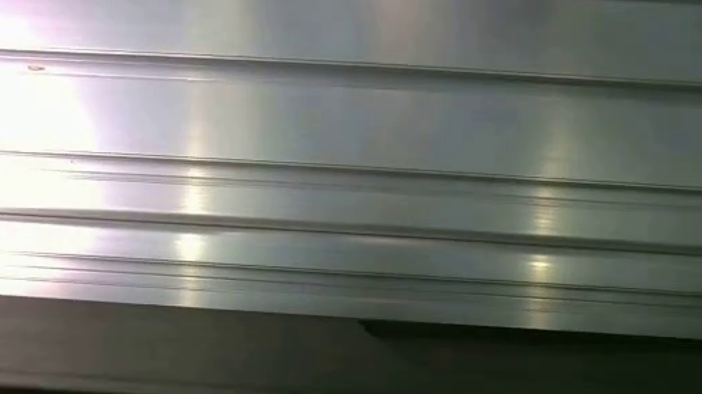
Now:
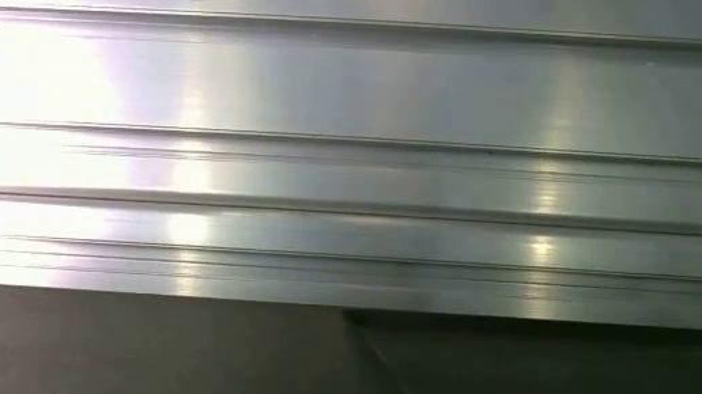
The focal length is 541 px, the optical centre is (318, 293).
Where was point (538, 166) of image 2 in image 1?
[533, 192]
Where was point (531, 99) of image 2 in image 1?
[525, 133]
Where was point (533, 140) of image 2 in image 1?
[530, 170]
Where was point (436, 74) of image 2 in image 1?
[440, 111]
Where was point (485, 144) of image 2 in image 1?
[484, 173]
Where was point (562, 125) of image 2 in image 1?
[553, 156]
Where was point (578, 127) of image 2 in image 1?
[568, 157]
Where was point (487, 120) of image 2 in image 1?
[486, 151]
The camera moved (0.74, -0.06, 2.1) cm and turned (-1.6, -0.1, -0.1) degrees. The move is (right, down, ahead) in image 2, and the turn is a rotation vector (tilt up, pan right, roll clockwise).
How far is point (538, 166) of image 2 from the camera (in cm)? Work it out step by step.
Match in image 1: (533, 192)
Lens distortion: small
Without the rotation = (533, 192) rotated by (1.6, 0.1, 0.1) degrees = (535, 177)
Disparity in y = 177 - 166 = 11 px
Pixels from centre = 177 - 293 = -116 px
Depth = (focal length * move down - pixels from centre * move ahead) / disparity = (541 * (-0.06) - (-116) * 2.1) / 11 = (-32.46 - (-243.6)) / 11 = 211.14 / 11 = 19.2 cm
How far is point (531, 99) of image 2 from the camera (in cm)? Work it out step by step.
Match in image 1: (525, 133)
Lens distortion: small
Without the rotation = (525, 133) rotated by (1.6, 0.1, 0.1) degrees = (528, 117)
Disparity in y = 117 - 99 = 18 px
Pixels from centre = 117 - 293 = -176 px
Depth = (focal length * move down - pixels from centre * move ahead) / disparity = (541 * (-0.06) - (-176) * 2.1) / 18 = (-32.46 - (-369.6)) / 18 = 337.14 / 18 = 18.7 cm
